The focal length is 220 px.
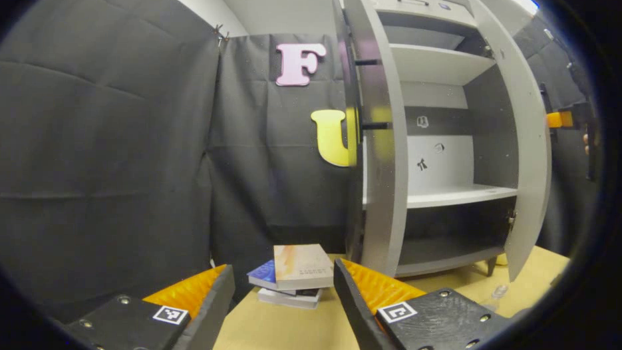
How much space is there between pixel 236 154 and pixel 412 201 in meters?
0.814

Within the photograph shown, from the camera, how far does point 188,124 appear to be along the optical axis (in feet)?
2.715

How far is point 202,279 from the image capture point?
0.112 m

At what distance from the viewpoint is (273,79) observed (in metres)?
1.020

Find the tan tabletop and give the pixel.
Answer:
[277,348]

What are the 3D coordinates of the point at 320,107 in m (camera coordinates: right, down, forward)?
(0.054, -0.375, 1.001)

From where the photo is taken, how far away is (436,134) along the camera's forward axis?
0.719 meters

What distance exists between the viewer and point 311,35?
1.064 meters

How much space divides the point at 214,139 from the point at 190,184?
296mm

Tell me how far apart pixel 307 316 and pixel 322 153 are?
753mm

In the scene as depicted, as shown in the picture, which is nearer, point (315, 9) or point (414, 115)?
point (414, 115)

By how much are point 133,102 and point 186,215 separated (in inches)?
22.82

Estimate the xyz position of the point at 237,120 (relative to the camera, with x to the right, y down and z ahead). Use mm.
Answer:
(-364, -313, 989)

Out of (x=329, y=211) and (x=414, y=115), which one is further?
(x=329, y=211)

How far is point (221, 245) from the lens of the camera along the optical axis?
3.239ft

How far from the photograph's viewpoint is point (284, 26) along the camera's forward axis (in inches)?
86.52

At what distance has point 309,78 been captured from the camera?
1.022 m

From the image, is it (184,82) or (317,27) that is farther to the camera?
(317,27)
